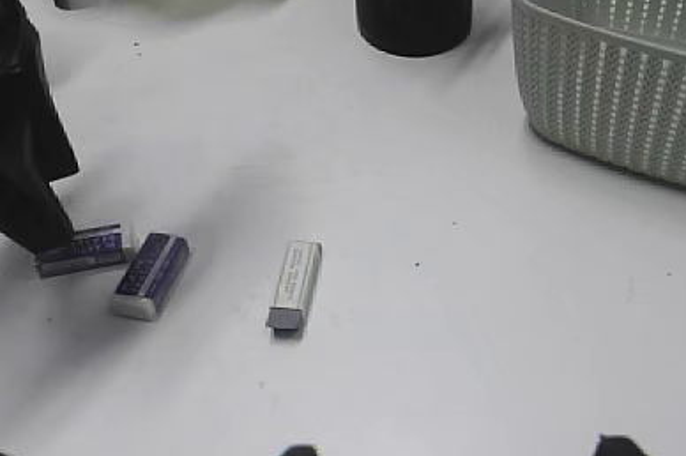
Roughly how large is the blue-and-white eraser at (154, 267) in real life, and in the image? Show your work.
Actual span: about 4.8 cm
Edge pixels: (130, 317), (171, 235)
Span in pixels = sqrt((171 - 130)^2 + (317 - 235)^2) = 92 px
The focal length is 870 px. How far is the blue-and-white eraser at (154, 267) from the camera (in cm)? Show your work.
Distance from the camera = focal length * actual span / span in pixels = 870 * 4.8 / 92 = 45.4 cm
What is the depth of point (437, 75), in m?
0.544
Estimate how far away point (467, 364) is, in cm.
40.5
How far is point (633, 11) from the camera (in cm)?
55.1
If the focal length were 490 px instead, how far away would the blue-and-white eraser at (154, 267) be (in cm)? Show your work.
Distance from the camera = focal length * actual span / span in pixels = 490 * 4.8 / 92 = 25.6 cm
